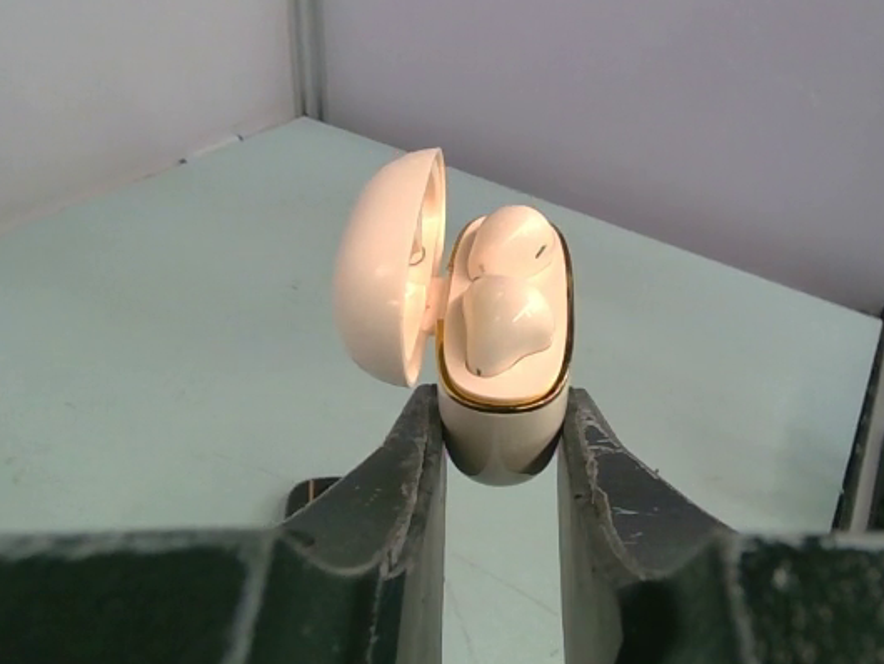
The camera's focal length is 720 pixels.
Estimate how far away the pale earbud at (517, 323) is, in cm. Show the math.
Physical size ≈ 1.4 cm
Edge pixels: (465, 327), (555, 321)
Size in the image = √((555 − 465)² + (327 − 321)²) = 90 px
Depth = focal length × physical size / size in the image = 720 × 1.4 / 90 = 11.2 cm
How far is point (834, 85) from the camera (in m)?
0.640
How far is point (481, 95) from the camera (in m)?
0.809
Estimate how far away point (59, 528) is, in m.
0.398
